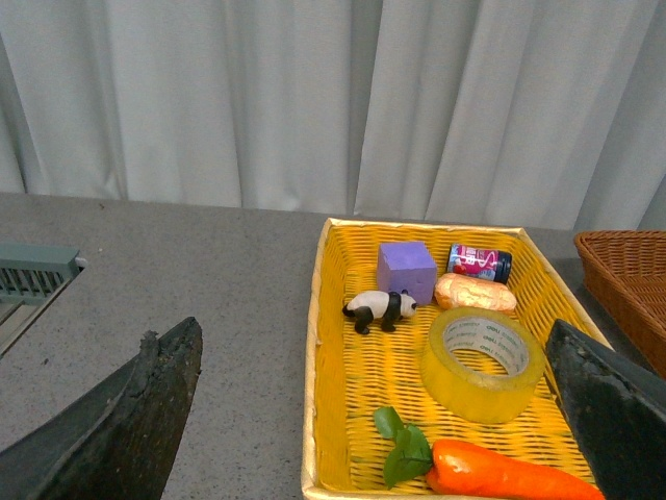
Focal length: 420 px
Is the spot at pixel x=169, y=200 located more distant from the camera compared to the spot at pixel x=82, y=52? Answer in JSON.

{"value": true}

how much farther is the spot at pixel x=260, y=140 compared to the spot at pixel x=191, y=451
(in meters) A rough figure will do. Answer in JSON.

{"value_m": 0.32}

Checking: how far is the spot at pixel x=469, y=71 from the spot at pixel x=169, y=200? (in meters) A rough figure will do. Answer in JSON.

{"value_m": 0.54}

